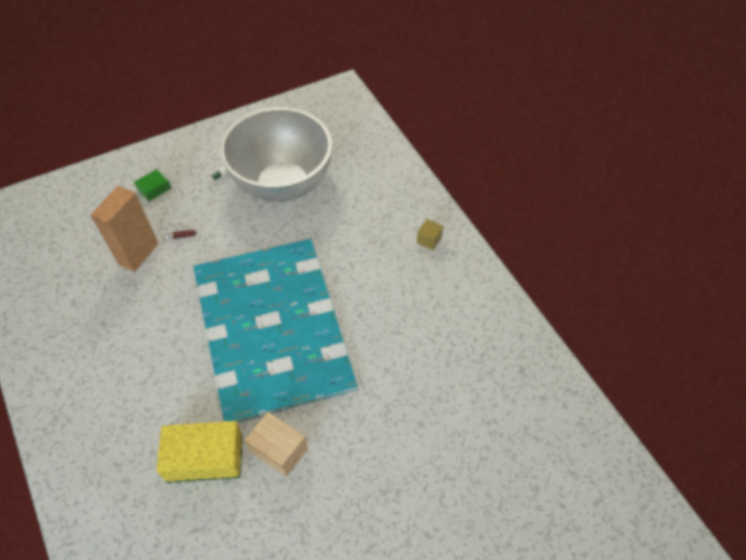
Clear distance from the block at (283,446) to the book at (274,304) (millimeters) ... 15
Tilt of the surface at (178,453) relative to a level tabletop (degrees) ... 0
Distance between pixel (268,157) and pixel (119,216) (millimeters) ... 268
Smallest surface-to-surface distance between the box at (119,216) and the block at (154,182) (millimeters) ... 65
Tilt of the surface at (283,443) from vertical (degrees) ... 90
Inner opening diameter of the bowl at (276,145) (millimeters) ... 150
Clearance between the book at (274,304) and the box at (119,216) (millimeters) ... 71
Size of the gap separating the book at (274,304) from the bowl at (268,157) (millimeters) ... 62
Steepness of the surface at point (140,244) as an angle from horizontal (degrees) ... 90
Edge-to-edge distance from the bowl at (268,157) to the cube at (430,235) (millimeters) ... 160
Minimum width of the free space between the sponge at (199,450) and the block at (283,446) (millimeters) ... 10
